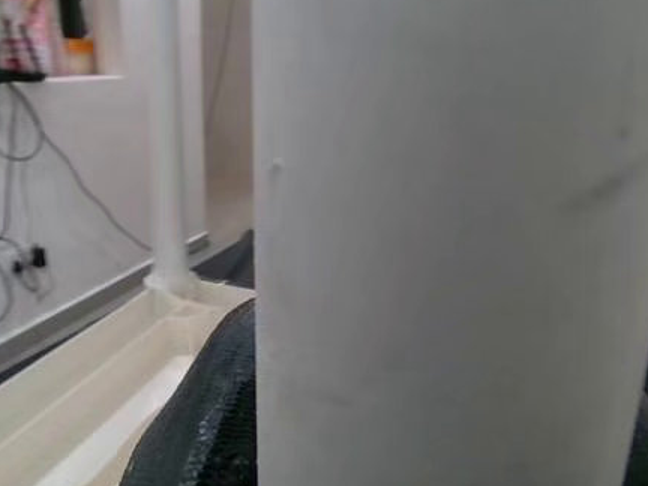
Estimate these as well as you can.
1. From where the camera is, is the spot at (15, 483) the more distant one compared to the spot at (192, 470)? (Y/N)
Y
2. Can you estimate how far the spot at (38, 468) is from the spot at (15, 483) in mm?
19 millimeters
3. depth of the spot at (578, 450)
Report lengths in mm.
62 millimeters
